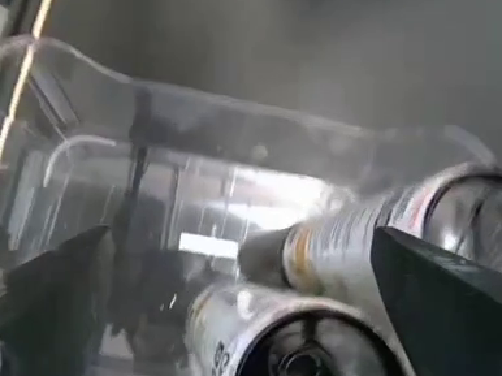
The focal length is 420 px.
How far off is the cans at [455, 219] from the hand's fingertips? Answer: approximately 0.080 meters
